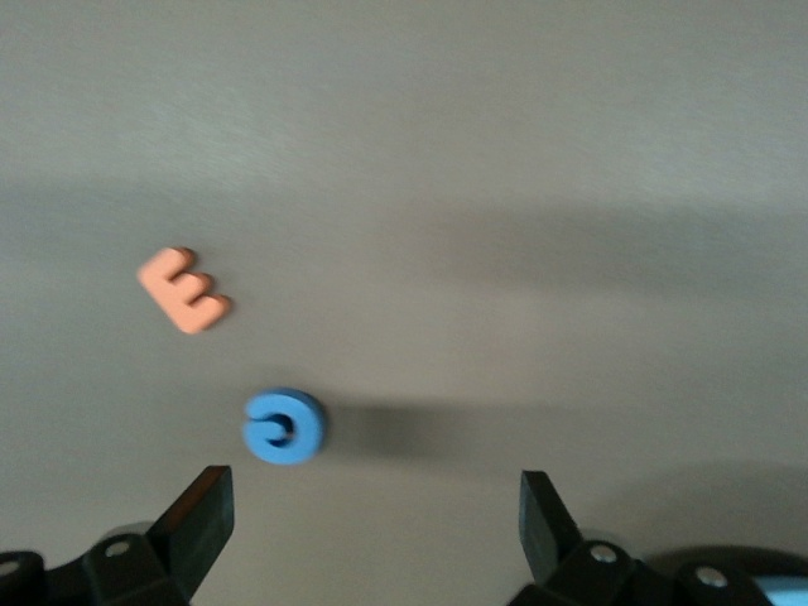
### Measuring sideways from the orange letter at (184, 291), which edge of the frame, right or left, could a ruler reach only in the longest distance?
right

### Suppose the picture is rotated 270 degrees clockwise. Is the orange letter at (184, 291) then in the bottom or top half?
bottom

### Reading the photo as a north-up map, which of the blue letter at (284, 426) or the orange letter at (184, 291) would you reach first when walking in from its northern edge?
the orange letter

